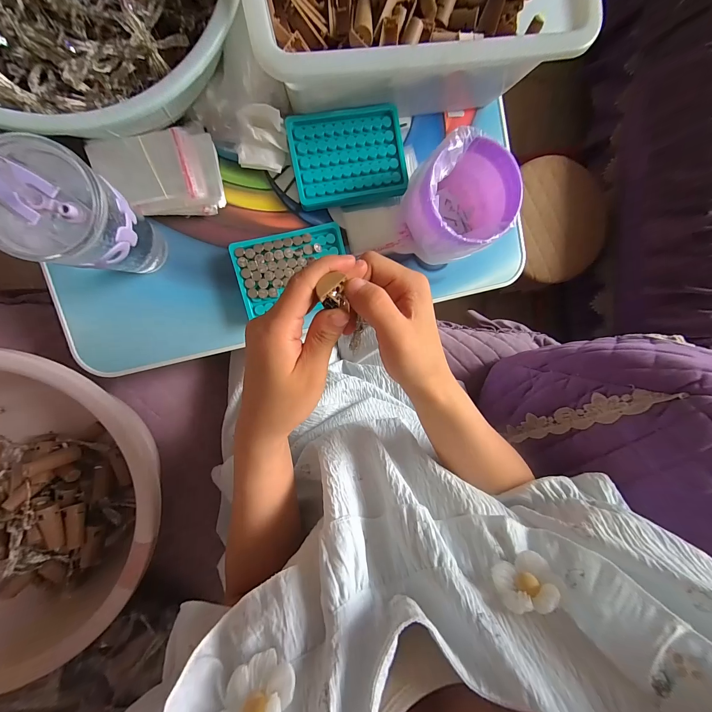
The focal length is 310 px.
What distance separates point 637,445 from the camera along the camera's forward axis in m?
0.287

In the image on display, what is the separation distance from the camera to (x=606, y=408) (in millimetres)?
310

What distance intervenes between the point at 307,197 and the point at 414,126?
17.0 cm

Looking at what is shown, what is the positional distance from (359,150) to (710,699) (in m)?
0.472

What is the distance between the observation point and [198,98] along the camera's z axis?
31.5cm

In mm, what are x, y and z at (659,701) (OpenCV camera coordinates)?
(137, 156, 138)

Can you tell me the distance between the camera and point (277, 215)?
1.238 feet

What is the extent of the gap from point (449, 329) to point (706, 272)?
0.480 metres

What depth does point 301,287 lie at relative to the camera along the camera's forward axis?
6.88 inches

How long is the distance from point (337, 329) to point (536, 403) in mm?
305

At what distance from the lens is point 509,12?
0.333 meters

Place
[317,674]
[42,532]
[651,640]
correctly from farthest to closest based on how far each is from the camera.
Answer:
1. [42,532]
2. [317,674]
3. [651,640]

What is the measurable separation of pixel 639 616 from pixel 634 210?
0.808 meters

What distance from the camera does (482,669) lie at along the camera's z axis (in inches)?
6.27

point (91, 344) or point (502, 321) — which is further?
point (502, 321)

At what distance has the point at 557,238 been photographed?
0.696m

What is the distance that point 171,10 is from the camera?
29.4 centimetres

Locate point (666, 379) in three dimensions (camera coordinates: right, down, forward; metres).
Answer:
(0.288, 0.022, 0.284)

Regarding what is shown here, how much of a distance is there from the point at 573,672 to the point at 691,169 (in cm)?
82.0

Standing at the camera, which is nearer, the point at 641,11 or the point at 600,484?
the point at 600,484

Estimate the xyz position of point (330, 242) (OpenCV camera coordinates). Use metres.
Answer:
(-0.031, -0.138, 0.371)

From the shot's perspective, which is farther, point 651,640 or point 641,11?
point 641,11

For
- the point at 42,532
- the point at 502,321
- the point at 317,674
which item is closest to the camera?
the point at 317,674
